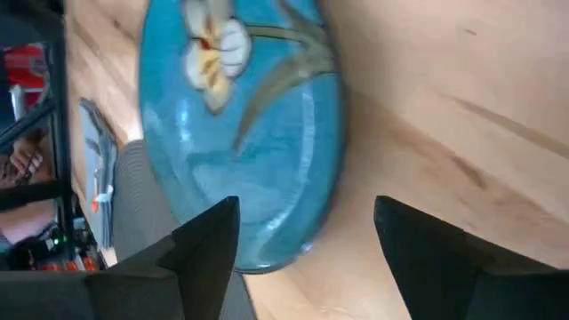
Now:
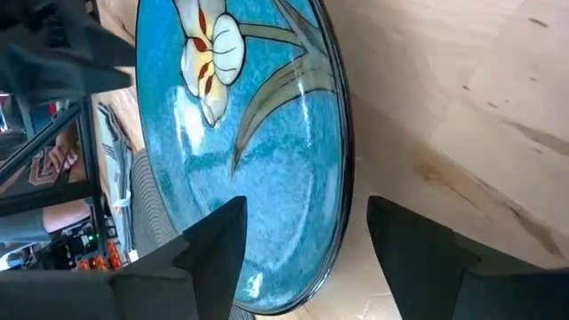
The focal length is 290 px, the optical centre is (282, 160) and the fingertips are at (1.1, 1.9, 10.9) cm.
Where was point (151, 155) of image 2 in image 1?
[152, 143]
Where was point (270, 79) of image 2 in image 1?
[274, 71]
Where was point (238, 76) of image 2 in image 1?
[244, 69]
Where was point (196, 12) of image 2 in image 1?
[202, 17]
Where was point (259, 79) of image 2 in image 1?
[263, 71]
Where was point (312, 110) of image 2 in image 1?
[312, 95]
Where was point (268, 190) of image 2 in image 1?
[267, 177]
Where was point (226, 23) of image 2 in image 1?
[233, 26]
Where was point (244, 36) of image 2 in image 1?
[252, 35]
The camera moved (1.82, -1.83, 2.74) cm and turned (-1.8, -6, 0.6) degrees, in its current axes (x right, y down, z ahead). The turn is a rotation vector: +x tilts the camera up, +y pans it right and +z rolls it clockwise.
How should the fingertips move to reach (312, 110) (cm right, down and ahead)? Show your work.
Same point in image 1: (312, 95)
Lens distortion: small
Without the rotation = (312, 95) rotated by (1.8, 6, -0.6) degrees = (343, 84)
Shift in x = 343 - 312 = 31 px
Pixels from centre = 343 - 282 = 61 px
Depth = (focal length * move right - pixels from centre * move ahead) / shift = (290 * 1.82 - 61 * 2.74) / 31 = (527.8 - 167.14) / 31 = 360.66 / 31 = 11.6 cm
Right of the camera = (x - centre x) * depth / focal length = (312 - 282) * 11.6 / 290 = 1.2 cm
Down from the camera = (y - centre y) * depth / focal length = (110 - 160) * 11.6 / 290 = -2.0 cm
From the fingertips = (right, down, depth) - fingertips = (1.2, -2.0, 11.6) - (1.1, 1.9, 10.9) = (0.1, -3.9, 0.7) cm
Is that point where the fingertips would close? no
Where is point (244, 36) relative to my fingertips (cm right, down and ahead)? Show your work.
Same point in image 1: (252, 35)
Lens distortion: small
Without the rotation = (252, 35) rotated by (1.8, 6, -0.6) degrees = (281, 25)
Shift in x = 281 - 244 = 37 px
Pixels from centre = 281 - 282 = -1 px
Depth = (focal length * move right - pixels from centre * move ahead) / shift = (290 * 1.82 - (-1) * 2.74) / 37 = (527.8 - (-2.74)) / 37 = 530.54 / 37 = 14.3 cm
Right of the camera = (x - centre x) * depth / focal length = (244 - 282) * 14.3 / 290 = -1.9 cm
Down from the camera = (y - centre y) * depth / focal length = (36 - 160) * 14.3 / 290 = -6.1 cm
From the fingertips = (right, down, depth) - fingertips = (-1.9, -6.1, 14.3) - (1.1, 1.9, 10.9) = (-3.0, -8.0, 3.4) cm
Is that point where the fingertips would close? no
